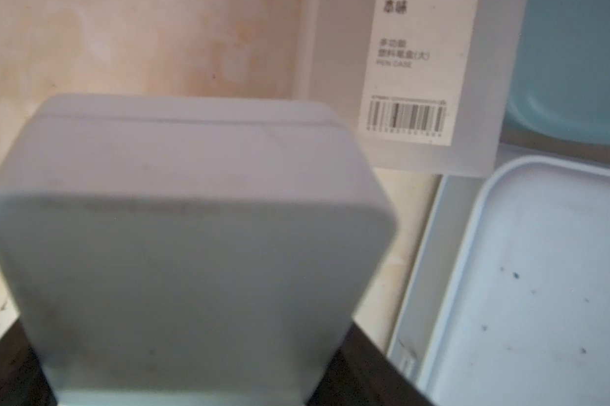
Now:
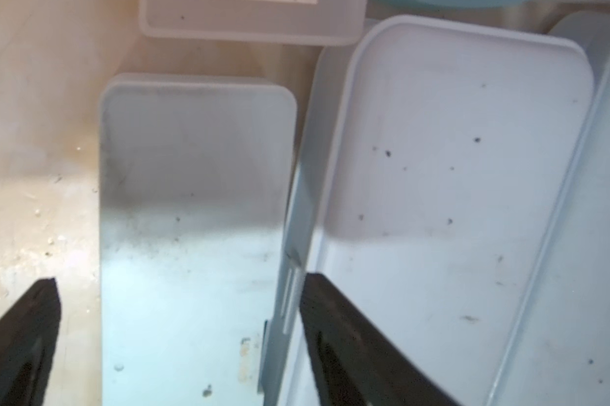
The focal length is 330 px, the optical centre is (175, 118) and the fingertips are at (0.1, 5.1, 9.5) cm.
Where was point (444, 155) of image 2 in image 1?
[579, 285]
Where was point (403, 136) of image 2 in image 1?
[533, 262]
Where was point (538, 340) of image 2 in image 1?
out of view
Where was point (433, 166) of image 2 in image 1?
[566, 292]
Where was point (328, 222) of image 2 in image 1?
[449, 325]
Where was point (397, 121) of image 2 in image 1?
[527, 248]
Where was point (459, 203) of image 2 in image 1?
[593, 333]
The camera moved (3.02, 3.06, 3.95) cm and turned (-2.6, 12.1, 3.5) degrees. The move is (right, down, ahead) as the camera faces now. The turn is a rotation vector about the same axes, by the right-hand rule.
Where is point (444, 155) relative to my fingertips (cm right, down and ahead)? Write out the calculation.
Same point in image 1: (579, 285)
Lens distortion: small, but non-square pixels can throw off triangulation
Depth by eye ≈ 10.7 cm
Right of the camera = (x − centre x) × depth / focal length = (444 − 175) × 10.7 / 330 = 8.7 cm
Down from the camera = (y − centre y) × depth / focal length = (155 − 118) × 10.7 / 330 = 1.2 cm
From the fingertips = (right, down, depth) − fingertips = (8.7, 1.2, 10.7) − (0.1, 5.1, 9.5) = (8.6, -3.9, 1.2) cm
Between the fingers? no
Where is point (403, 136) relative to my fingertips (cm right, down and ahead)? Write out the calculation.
Same point in image 1: (533, 262)
Lens distortion: small, but non-square pixels can throw off triangulation
Depth by eye ≈ 10.5 cm
Right of the camera = (x − centre x) × depth / focal length = (403 − 175) × 10.5 / 330 = 7.3 cm
Down from the camera = (y − centre y) × depth / focal length = (136 − 118) × 10.5 / 330 = 0.6 cm
From the fingertips = (right, down, depth) − fingertips = (7.3, 0.6, 10.5) − (0.1, 5.1, 9.5) = (7.2, -4.5, 1.0) cm
Between the fingers? no
